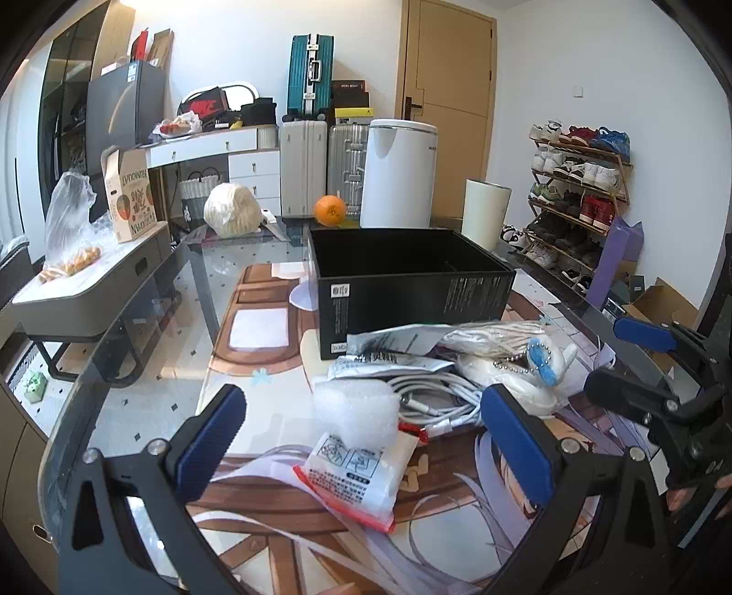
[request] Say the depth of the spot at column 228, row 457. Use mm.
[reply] The depth is 140 millimeters.
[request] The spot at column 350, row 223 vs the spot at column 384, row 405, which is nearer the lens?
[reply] The closer one is the spot at column 384, row 405.
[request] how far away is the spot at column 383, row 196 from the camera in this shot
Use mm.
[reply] I'd say 495 millimeters.
